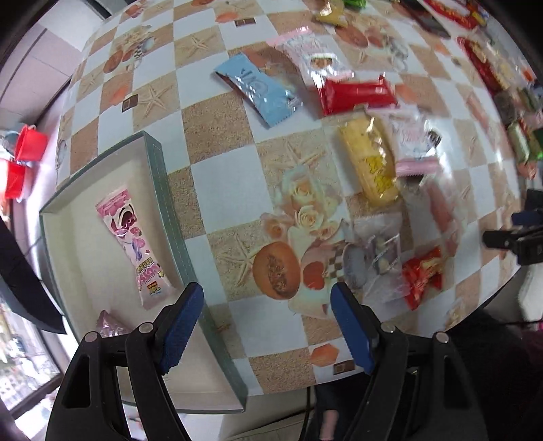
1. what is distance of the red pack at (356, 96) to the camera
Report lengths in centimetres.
15.5 cm.
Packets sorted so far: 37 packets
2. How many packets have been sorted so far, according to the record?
37 packets
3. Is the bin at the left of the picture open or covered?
The bin is open at the top, with no lid on it.
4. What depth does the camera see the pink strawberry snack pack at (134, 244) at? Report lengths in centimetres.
16.7 cm.
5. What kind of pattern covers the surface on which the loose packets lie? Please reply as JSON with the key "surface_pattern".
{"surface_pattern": "checked pattern with starfish, flowers and shells"}
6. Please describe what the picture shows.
A black two-fingered gripper is positioned above a patterned tabletop scattered with colourful snack packets, beside a pale bin that holds a couple of packets.
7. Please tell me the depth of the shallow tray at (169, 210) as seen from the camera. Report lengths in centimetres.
16.7 cm.
